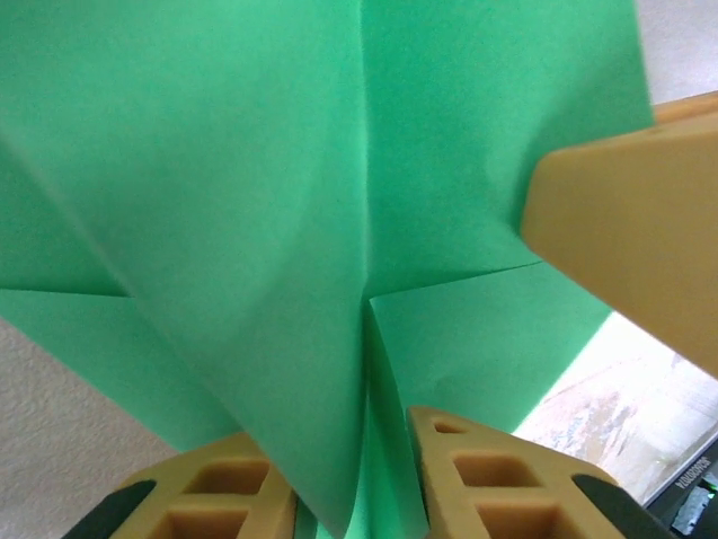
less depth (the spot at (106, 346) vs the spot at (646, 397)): the spot at (106, 346)
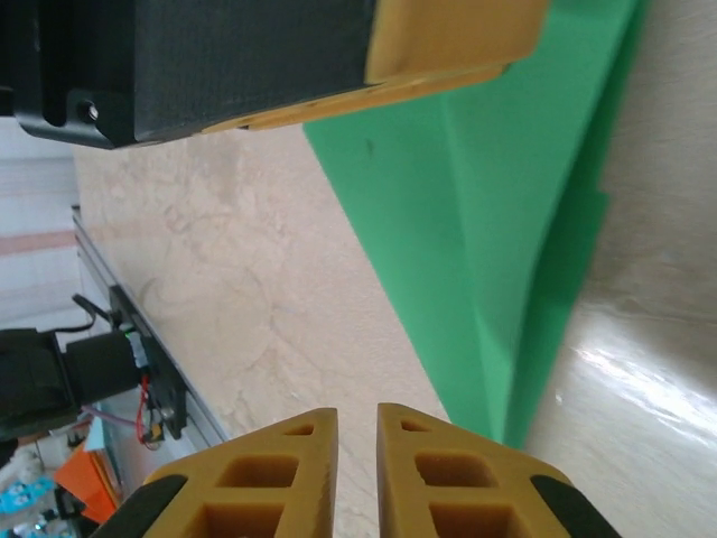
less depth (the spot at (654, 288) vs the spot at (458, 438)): the spot at (458, 438)
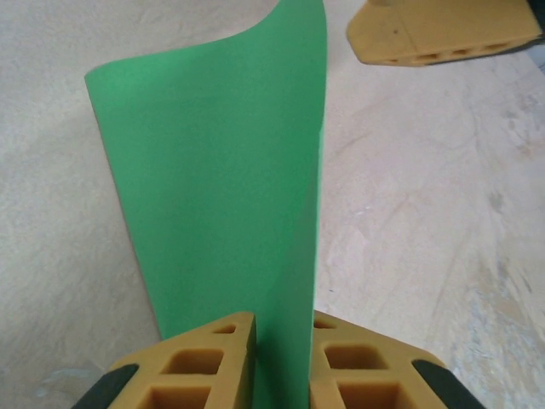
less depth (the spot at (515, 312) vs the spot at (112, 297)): the spot at (112, 297)
